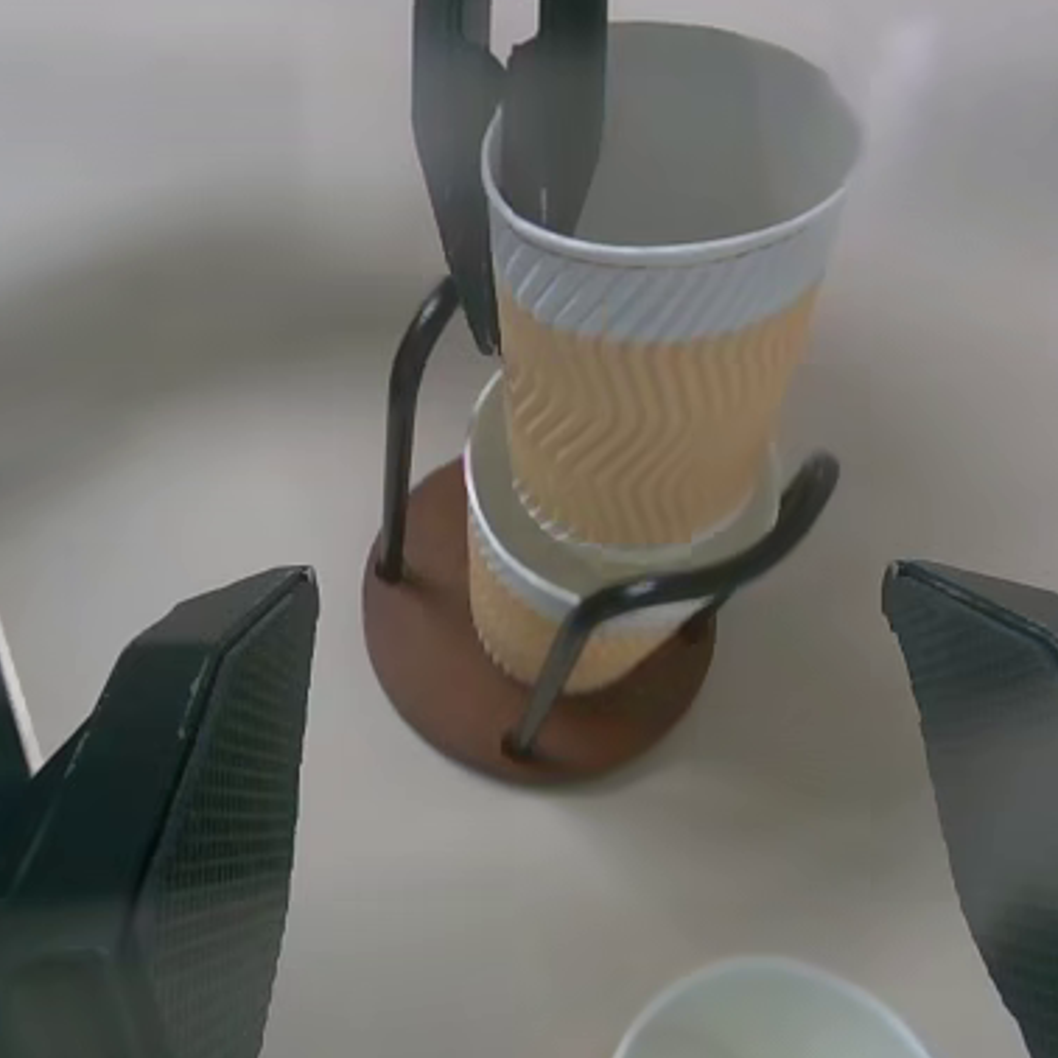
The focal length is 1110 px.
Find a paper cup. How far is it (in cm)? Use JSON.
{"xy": [659, 323], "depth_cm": 17.8}
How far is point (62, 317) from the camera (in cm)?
36.2
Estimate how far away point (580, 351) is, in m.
0.19
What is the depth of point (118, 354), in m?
0.36
